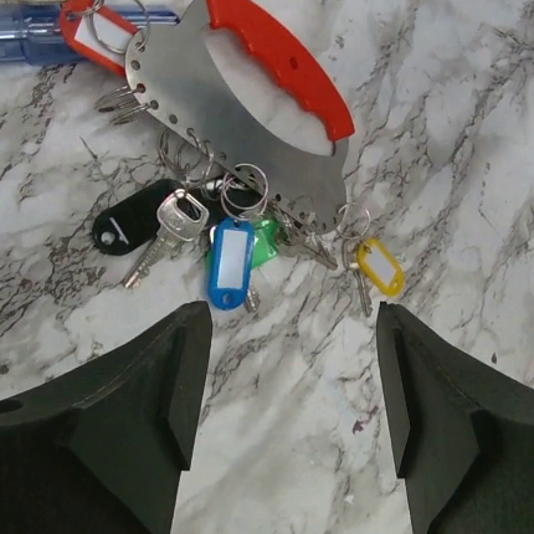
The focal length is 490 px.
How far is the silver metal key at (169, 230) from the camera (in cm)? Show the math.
Real span ≈ 4.4 cm
Edge pixels: (134, 266), (199, 201)
Apparent span = sqrt((199 - 134)^2 + (266 - 201)^2) = 92 px
Distance from the camera = focal length * real span / apparent span = 490 * 4.4 / 92 = 23.4 cm
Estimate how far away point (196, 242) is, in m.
0.25
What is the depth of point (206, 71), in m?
0.23
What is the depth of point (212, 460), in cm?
25.6
